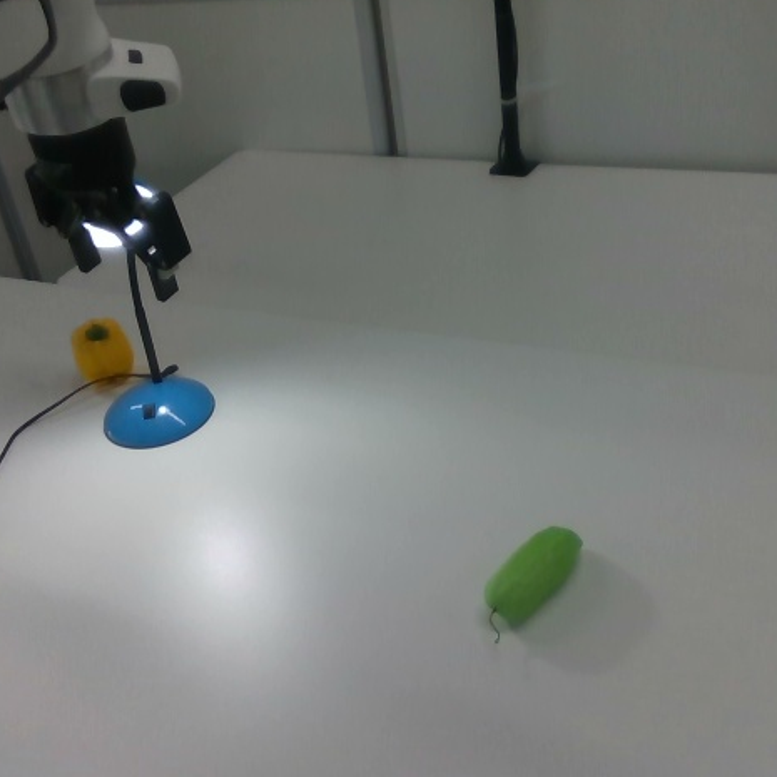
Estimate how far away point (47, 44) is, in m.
0.679
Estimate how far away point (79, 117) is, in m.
0.749
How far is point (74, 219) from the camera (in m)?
0.852
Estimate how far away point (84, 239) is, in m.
0.901
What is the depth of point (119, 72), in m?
0.746
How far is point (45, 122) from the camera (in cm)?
74.6
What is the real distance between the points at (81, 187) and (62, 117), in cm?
6.4
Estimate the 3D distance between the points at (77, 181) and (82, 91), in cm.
7.7
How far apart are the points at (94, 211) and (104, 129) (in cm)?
7.3
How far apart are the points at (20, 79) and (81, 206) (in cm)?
17.2
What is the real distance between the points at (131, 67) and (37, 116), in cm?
7.7
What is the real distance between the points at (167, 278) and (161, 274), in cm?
0.7
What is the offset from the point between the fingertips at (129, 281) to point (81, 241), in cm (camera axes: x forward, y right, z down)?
-0.4, -4.2, -3.5
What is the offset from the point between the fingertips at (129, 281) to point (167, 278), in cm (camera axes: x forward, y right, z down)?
-4.2, 4.4, 0.1
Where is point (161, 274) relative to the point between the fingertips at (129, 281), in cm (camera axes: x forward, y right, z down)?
-4.7, 3.9, -0.1
